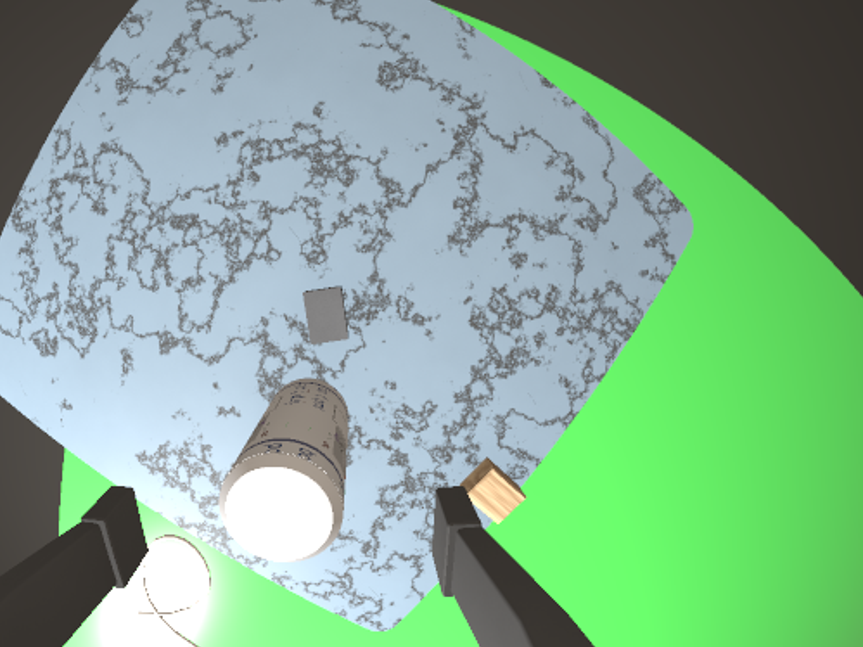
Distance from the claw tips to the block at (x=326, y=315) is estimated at 0.17 meters.
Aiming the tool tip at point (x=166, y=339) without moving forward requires 0.11 meters left and 0.02 meters up.
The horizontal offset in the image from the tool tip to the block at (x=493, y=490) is 0.12 meters right.
